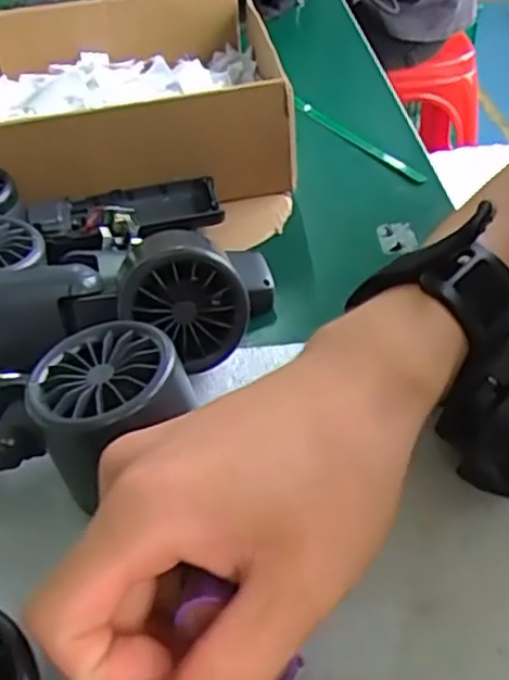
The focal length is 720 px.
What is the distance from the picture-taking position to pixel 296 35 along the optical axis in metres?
0.74

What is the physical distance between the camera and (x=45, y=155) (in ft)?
1.32

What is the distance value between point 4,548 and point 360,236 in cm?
25.7

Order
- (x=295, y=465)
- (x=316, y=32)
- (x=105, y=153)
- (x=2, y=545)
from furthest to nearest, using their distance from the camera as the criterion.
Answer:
(x=316, y=32) > (x=105, y=153) > (x=2, y=545) > (x=295, y=465)

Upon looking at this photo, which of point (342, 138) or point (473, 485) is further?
point (342, 138)

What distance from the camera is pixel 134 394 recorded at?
23.7 cm

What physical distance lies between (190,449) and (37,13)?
18.37 inches

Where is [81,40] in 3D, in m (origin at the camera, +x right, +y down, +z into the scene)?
(-0.144, -0.250, 0.600)

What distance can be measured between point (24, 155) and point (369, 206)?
0.20 meters

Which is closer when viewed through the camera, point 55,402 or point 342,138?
point 55,402

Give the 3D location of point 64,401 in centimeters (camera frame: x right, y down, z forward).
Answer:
(-6.4, 2.1, 24.3)

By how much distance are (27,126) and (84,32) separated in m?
0.24

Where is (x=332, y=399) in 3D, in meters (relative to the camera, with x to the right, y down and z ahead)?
(0.022, 0.017, 0.208)

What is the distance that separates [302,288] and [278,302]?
0.066 feet

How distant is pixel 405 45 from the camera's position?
1.31 metres

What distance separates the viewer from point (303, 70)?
696 millimetres

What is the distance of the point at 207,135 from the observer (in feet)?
1.34

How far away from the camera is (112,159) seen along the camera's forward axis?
40.8cm

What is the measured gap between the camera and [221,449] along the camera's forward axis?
0.19m

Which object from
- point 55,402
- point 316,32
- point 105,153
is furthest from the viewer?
point 316,32

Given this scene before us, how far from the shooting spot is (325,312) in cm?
37.6

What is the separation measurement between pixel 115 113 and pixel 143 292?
15.0 centimetres

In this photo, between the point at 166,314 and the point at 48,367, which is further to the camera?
the point at 166,314
